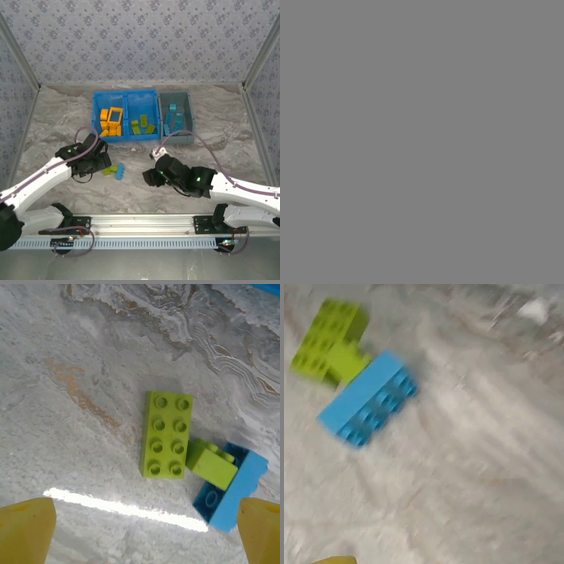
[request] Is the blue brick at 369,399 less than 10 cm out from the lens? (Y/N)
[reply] N
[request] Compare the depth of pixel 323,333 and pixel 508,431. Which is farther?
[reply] pixel 323,333
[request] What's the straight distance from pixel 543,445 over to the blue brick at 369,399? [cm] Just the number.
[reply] 11.4
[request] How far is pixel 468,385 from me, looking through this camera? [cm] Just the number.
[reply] 26.5
